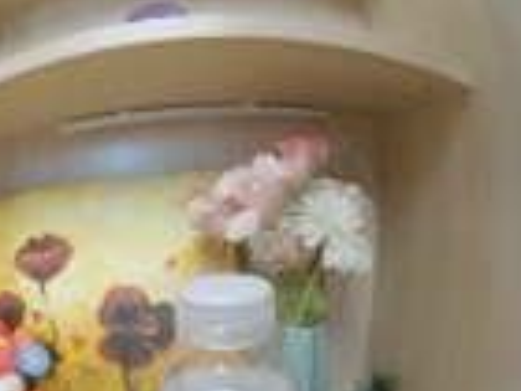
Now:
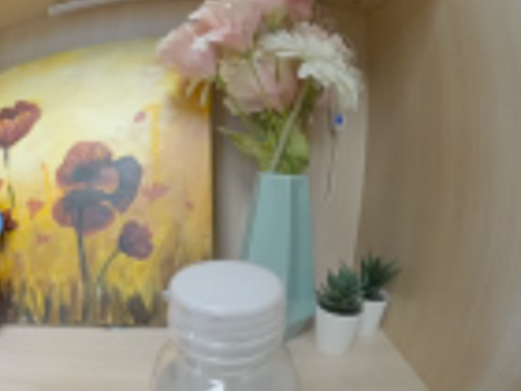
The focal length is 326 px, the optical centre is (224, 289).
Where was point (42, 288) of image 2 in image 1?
out of view
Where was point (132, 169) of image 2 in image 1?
[168, 314]
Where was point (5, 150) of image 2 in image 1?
[41, 285]
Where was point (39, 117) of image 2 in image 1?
[71, 254]
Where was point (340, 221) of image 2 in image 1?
[352, 331]
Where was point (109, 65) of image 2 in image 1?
[135, 203]
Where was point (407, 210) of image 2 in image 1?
[411, 333]
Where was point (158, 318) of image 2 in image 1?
out of view
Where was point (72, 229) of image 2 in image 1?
[117, 364]
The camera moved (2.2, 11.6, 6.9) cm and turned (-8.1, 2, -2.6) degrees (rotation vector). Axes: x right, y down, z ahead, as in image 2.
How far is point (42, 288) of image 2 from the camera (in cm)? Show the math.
Same point in image 1: out of view, so can't triangulate
Estimated depth ≈ 39.6 cm
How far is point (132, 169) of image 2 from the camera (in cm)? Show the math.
Same point in image 1: (168, 314)
Lens distortion: too large to triangulate
Estimated depth ≈ 37.4 cm
